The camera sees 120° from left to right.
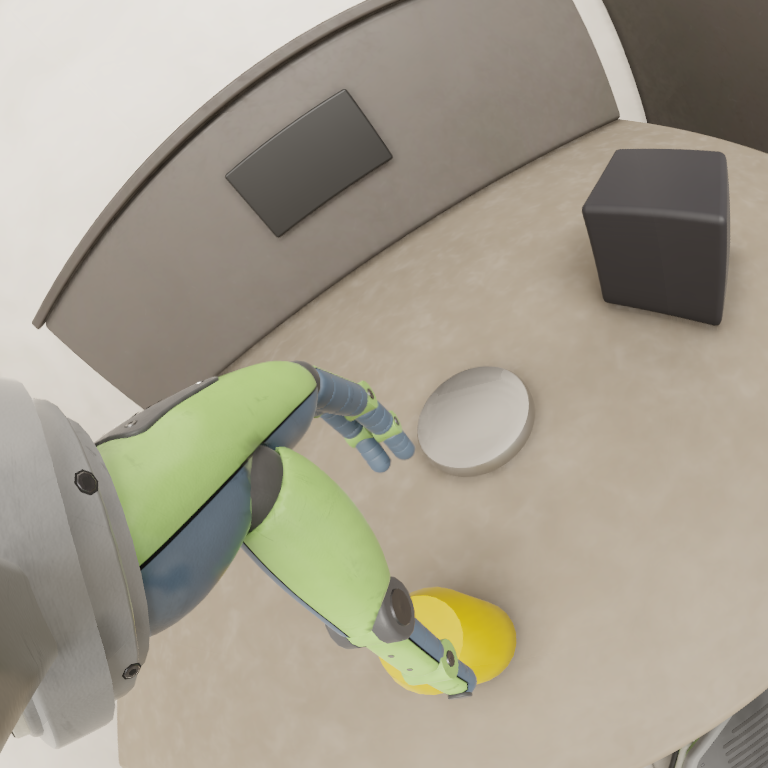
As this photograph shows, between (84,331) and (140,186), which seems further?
(84,331)

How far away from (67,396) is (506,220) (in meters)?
1.721

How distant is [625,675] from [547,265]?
23.35 inches

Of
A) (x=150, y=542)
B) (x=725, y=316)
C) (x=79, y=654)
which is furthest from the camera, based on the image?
(x=725, y=316)

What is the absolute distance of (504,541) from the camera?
344 mm

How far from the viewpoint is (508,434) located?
15.72 inches

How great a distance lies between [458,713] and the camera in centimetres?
24.5

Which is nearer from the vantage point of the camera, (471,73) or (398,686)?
(398,686)

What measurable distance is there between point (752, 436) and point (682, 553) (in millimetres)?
146

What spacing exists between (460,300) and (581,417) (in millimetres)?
334

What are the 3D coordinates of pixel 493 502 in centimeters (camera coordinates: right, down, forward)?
(12.2, 13.1, 37.9)

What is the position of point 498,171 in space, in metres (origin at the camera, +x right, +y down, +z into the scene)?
(0.316, -0.587, 0.860)

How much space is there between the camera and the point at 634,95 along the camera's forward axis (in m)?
0.847

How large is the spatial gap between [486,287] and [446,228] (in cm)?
32.1

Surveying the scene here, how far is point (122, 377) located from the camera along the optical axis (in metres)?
0.993

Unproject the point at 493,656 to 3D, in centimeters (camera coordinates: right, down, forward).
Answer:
(8.4, 21.0, 21.9)

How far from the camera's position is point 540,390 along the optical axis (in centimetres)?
43.3

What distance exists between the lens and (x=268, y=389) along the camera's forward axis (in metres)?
0.095

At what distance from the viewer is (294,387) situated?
4.17 inches

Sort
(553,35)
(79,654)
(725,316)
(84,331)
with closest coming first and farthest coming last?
1. (79,654)
2. (725,316)
3. (553,35)
4. (84,331)

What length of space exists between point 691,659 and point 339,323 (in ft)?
2.781

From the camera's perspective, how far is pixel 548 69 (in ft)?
2.208

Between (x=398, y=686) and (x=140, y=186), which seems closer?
(x=398, y=686)
